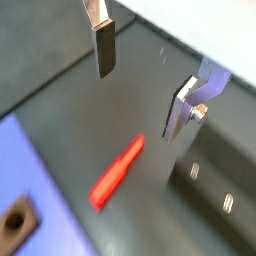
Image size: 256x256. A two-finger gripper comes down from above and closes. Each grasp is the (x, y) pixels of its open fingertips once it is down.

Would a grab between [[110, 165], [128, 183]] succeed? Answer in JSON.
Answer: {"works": true}

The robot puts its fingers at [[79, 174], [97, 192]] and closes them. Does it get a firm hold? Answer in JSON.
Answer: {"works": false, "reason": "finger_hits_object"}

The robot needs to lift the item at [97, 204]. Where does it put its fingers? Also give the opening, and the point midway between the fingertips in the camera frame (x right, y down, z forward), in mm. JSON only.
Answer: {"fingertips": [[111, 161], [130, 183]], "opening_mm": 39, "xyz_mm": [-6, 48, 235]}

